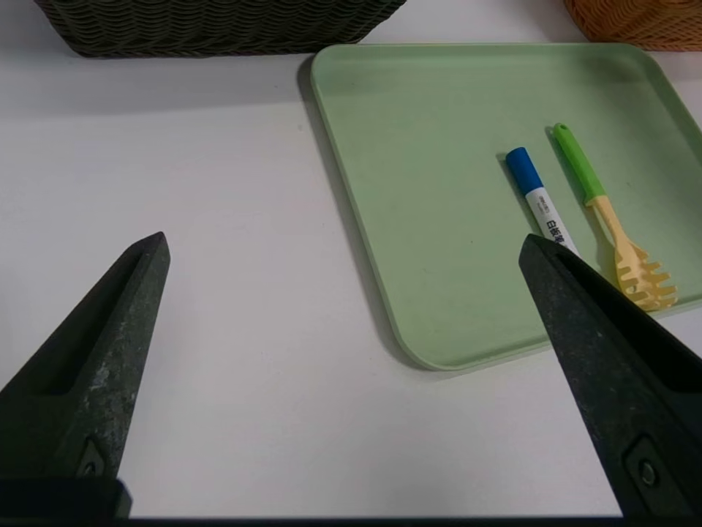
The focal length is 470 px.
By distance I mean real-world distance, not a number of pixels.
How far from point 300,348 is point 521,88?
32.3 cm

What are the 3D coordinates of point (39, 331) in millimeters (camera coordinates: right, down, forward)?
(-174, 38, 246)

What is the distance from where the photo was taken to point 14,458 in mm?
58

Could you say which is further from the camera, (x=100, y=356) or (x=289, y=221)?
(x=289, y=221)

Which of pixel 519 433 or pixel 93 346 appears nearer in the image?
pixel 93 346

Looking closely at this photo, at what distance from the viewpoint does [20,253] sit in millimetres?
258

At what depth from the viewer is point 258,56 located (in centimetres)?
37.0

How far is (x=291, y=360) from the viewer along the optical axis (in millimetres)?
287

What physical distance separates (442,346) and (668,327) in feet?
0.658

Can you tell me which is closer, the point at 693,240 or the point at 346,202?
the point at 346,202

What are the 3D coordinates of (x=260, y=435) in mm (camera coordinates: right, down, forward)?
(-52, 98, 264)

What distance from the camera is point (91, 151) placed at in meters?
0.296

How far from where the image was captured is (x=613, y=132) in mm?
463

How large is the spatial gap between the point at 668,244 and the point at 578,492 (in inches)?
9.16

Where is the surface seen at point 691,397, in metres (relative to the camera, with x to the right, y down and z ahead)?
(0.052, 0.021, 0.078)

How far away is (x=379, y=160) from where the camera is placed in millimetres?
363

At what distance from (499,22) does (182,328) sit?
42.7 centimetres

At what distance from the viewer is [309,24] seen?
1.121 feet

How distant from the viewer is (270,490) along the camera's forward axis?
255 millimetres

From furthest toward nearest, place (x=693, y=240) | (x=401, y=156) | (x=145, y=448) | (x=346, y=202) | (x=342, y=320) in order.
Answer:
(x=693, y=240) > (x=401, y=156) > (x=346, y=202) > (x=342, y=320) > (x=145, y=448)

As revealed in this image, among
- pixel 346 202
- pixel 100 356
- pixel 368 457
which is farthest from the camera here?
pixel 346 202

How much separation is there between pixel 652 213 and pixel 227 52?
385 millimetres

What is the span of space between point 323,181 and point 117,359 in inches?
10.78
